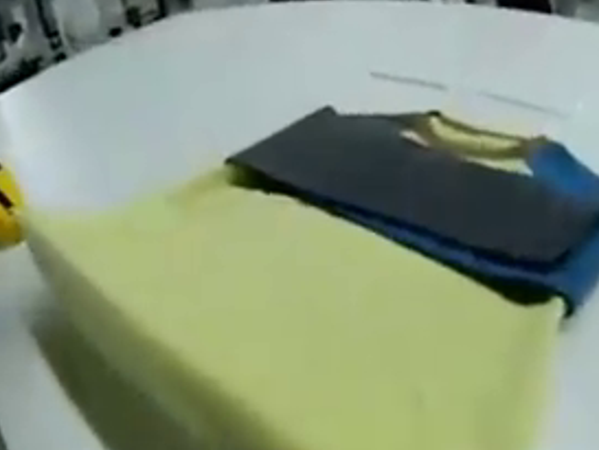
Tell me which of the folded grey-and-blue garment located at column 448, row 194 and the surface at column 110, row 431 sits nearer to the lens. The surface at column 110, row 431.
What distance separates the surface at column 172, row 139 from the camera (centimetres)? About 57.4 centimetres.
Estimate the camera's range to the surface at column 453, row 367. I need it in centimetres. Around 21.1 centimetres.
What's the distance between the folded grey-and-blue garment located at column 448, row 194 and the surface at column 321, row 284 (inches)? It comes to 5.3 inches.
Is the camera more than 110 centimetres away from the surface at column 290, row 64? no
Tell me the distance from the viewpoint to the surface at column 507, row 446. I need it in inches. I'd estimate 6.7 inches.
